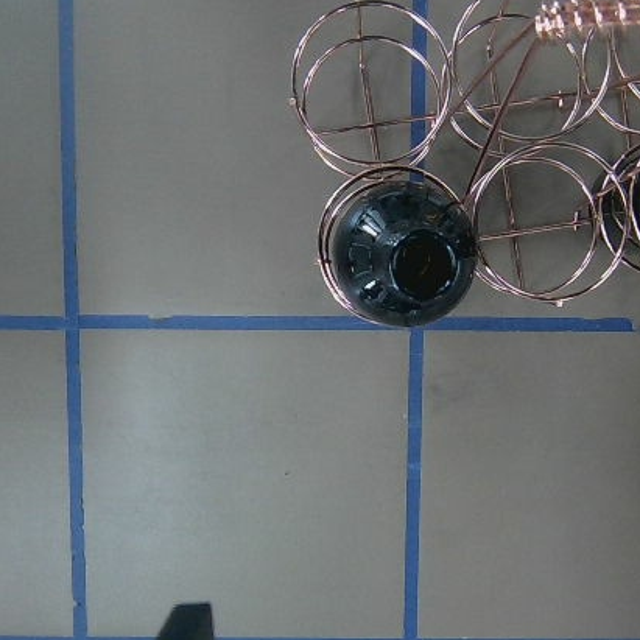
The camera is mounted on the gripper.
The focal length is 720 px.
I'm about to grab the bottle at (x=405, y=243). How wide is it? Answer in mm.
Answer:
68mm.
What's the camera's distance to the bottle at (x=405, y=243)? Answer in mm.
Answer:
252mm.
